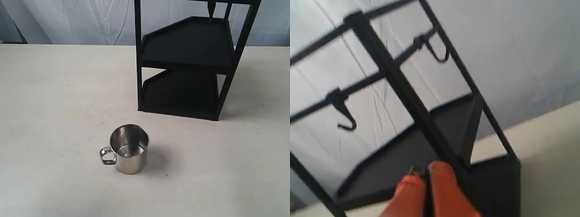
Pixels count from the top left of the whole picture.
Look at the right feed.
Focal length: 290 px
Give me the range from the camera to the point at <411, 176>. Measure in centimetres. 10.0 centimetres
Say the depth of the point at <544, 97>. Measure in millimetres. 735 millimetres
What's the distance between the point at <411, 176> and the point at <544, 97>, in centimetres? 69.6 centimetres
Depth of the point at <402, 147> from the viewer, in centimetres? 49.2 centimetres
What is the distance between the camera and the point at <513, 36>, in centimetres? 68.5 centimetres
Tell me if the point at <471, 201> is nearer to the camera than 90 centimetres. yes
